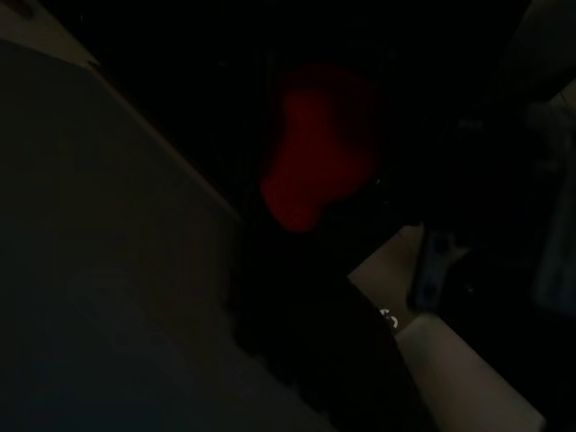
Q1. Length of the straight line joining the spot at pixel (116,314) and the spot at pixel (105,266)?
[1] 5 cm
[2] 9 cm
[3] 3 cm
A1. 1

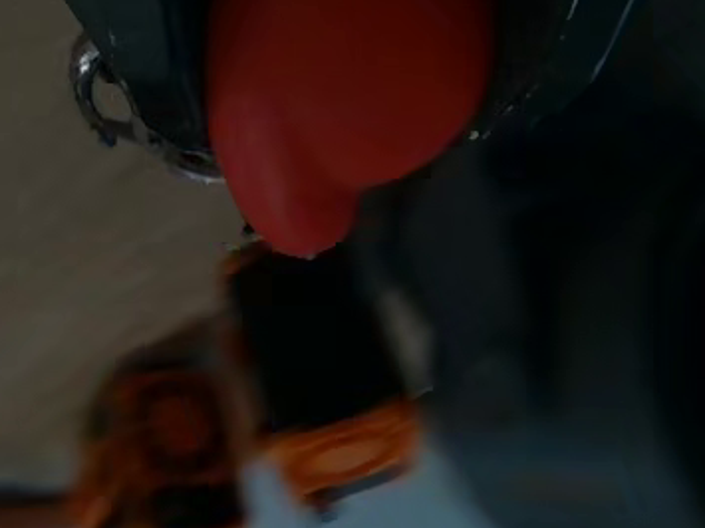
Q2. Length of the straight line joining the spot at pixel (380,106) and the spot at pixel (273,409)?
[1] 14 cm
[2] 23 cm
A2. 2

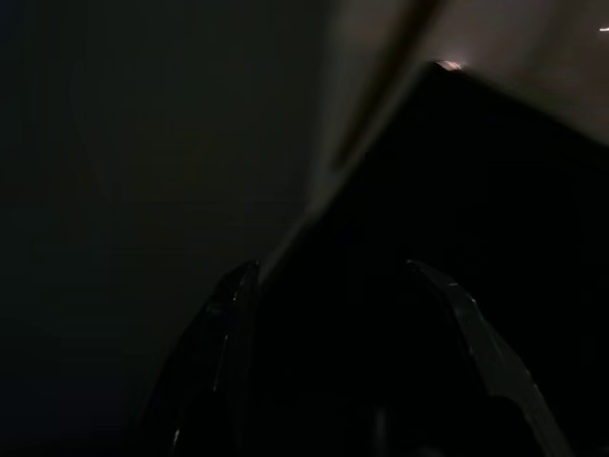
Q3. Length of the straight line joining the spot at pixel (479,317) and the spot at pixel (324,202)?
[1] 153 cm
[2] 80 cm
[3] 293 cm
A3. 2

